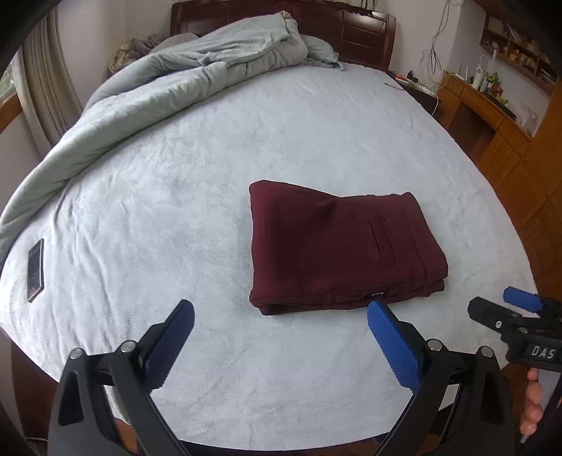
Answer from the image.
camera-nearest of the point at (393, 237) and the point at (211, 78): The point at (393, 237)
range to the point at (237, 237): 36 cm
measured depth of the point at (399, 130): 63 cm
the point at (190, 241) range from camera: 35 cm
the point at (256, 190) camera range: 34 cm
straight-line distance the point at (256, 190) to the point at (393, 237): 23 cm
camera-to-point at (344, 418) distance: 22 cm
